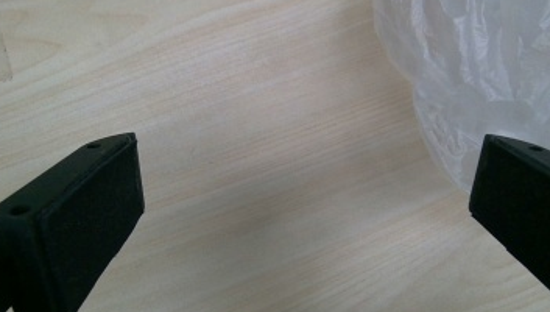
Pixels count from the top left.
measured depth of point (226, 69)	6.3 inches
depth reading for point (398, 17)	6.5 inches
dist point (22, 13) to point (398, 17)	7.1 inches
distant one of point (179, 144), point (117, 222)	point (179, 144)
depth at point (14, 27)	6.2 inches
